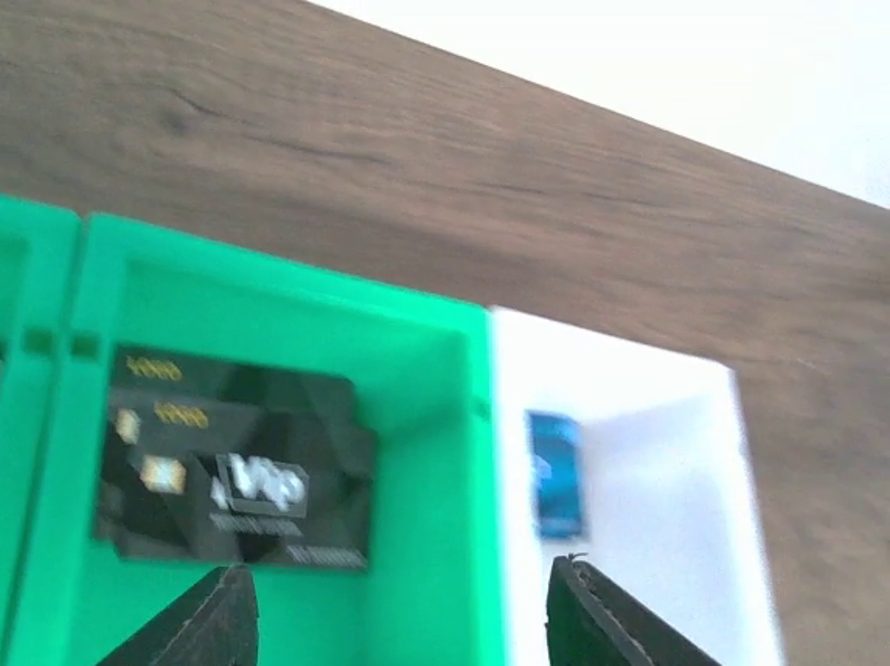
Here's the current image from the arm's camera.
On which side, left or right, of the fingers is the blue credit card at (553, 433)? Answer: Confirmed: right.
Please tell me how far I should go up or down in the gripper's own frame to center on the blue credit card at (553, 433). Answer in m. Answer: It's 0.073 m down.
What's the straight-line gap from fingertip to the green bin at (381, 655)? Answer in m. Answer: The green bin at (381, 655) is 0.129 m away.
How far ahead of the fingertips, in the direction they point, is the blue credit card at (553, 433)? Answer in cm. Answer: 17.7 cm forward.
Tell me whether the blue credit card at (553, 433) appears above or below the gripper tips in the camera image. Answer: In the camera image, the blue credit card at (553, 433) is above the gripper tips.
